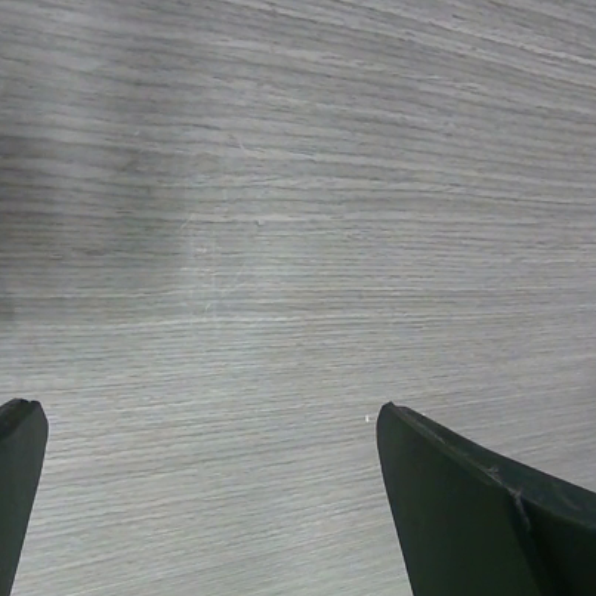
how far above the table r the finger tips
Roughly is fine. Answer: 5cm
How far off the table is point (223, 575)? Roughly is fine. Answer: 0cm
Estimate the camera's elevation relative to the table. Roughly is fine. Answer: 17cm
